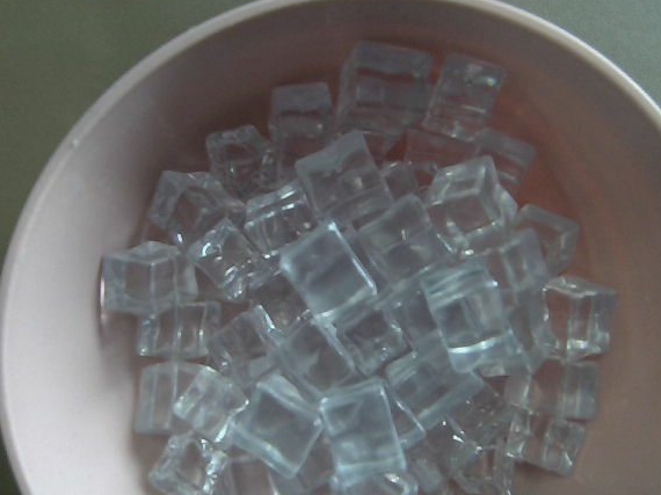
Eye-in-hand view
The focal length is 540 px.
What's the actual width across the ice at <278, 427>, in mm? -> 25 mm
